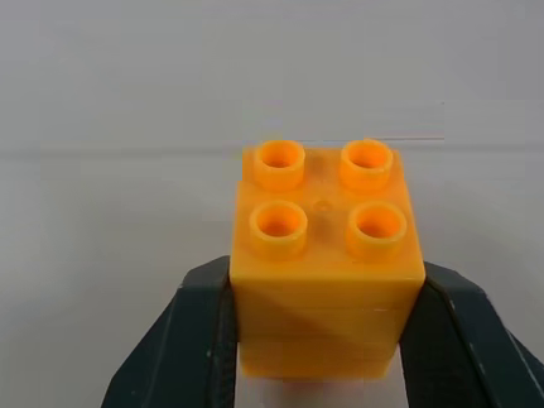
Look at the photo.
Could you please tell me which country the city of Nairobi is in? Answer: Nairobi is in Kenya.
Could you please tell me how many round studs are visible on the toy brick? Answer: Four studs
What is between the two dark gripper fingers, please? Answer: An orange toy brick
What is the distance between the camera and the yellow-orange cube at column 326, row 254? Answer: Roughly 3.2 inches from the viewpoint.
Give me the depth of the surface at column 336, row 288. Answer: The camera is 3.2 inches from the surface at column 336, row 288.
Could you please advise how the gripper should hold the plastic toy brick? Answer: Grip it gently but firmly by its two flat, opposite sides so it doesn't slip.
